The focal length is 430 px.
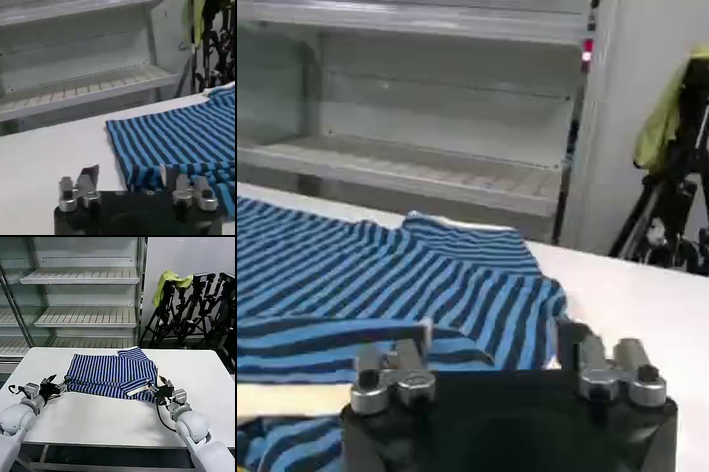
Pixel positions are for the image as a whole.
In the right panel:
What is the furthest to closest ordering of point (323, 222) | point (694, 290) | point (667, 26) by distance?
point (667, 26) → point (323, 222) → point (694, 290)

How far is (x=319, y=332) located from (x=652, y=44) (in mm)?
1313

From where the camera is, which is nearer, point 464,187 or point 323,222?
point 323,222

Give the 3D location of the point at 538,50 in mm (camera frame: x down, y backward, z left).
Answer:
(-527, -1210, -189)

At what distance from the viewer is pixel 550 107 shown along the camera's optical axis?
1241mm

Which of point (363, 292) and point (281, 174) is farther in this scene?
point (281, 174)

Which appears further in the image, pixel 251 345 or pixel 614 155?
pixel 614 155

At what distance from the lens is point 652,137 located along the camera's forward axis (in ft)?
3.22

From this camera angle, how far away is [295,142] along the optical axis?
1.33m

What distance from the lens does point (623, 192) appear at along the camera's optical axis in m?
1.34

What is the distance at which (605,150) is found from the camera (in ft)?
4.30

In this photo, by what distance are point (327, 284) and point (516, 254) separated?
20.4 centimetres

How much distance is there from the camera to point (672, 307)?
15.30 inches

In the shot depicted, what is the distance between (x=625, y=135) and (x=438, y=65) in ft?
2.00

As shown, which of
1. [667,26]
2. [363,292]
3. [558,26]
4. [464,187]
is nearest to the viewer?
[363,292]

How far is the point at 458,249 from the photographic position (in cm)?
47.5

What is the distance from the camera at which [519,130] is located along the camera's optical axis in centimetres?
129.0

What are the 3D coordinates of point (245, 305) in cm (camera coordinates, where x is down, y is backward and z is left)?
(5.3, -32.2, 17.2)

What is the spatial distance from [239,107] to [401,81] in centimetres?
47.6

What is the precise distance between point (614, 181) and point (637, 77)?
0.31 metres

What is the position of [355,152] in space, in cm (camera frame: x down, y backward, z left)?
(-24.8, -127.3, 34.7)

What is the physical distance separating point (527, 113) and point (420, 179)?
439 millimetres

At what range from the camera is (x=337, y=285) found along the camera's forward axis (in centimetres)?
37.1
